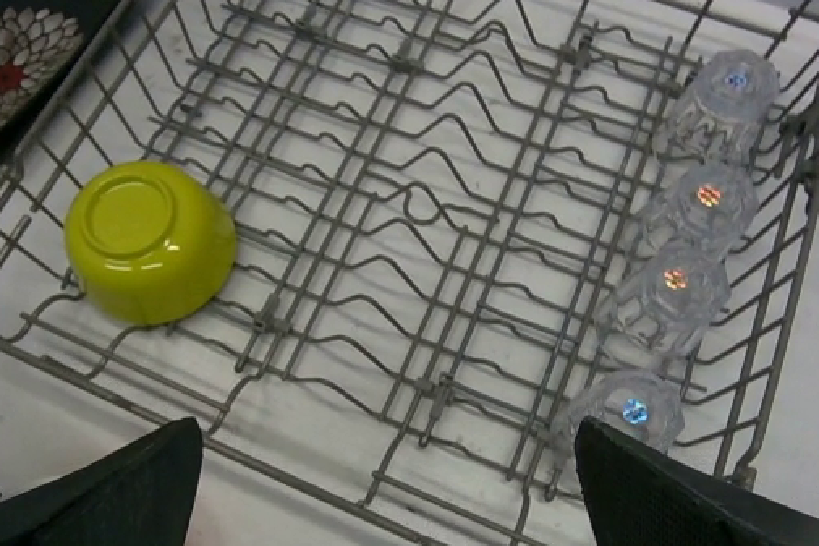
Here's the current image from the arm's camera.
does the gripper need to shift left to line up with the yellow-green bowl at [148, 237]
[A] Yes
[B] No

A

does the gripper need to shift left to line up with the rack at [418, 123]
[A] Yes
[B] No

B

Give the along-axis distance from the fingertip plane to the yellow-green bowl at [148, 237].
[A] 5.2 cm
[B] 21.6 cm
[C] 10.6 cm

B

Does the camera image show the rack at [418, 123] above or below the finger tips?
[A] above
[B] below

A

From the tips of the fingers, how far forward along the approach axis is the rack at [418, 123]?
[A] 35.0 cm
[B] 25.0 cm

A

